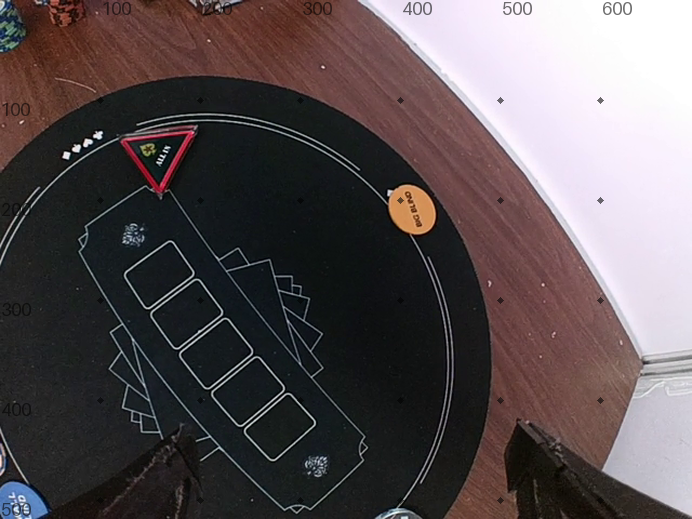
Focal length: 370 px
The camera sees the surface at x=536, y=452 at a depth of 7.7 cm.
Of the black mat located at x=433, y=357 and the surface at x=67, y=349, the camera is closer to the surface at x=67, y=349.
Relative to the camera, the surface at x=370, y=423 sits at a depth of 27.0 cm.
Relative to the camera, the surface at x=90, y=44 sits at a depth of 26.0 cm.
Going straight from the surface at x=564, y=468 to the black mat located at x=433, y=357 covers 24.4 cm.
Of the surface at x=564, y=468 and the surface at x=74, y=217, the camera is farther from the surface at x=74, y=217.
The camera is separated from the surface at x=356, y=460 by 25.7 cm.
